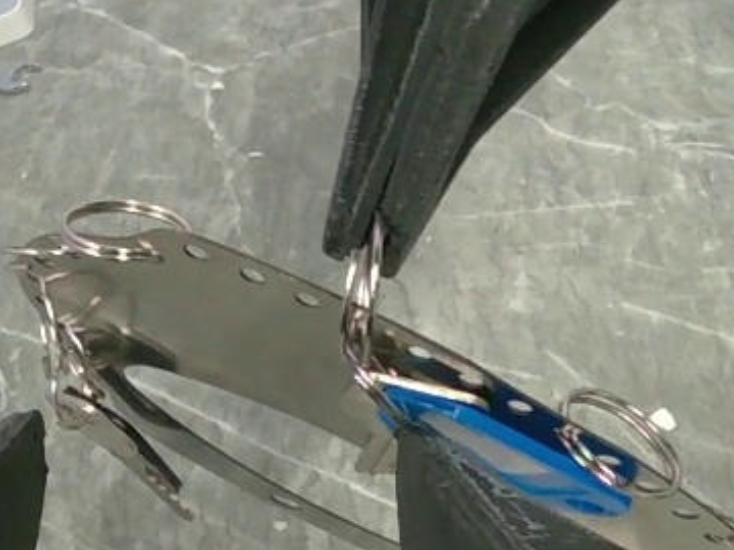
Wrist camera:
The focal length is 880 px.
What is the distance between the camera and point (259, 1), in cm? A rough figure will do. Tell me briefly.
61 cm from the camera.
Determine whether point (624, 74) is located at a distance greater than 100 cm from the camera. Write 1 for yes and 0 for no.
0
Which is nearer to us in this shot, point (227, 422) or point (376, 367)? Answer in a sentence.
Point (376, 367) is nearer.
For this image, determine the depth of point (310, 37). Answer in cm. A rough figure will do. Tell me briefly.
Roughly 57 cm.
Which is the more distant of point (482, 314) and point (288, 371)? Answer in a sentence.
That would be point (482, 314).
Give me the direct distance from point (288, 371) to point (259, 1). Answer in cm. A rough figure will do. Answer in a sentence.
I get 50 cm.
